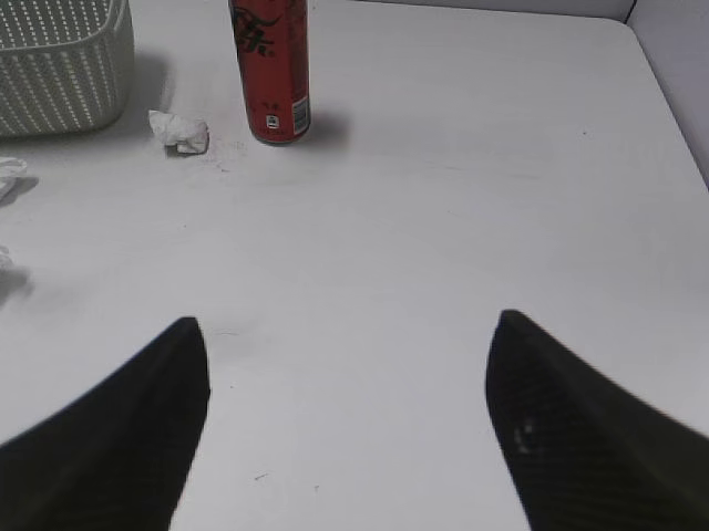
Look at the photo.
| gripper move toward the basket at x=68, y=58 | 8.2 inches to the left, 1.2 inches up and 13.6 inches forward. |
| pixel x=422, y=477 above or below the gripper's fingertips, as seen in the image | Below. |
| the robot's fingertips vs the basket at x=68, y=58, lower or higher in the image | Lower. |
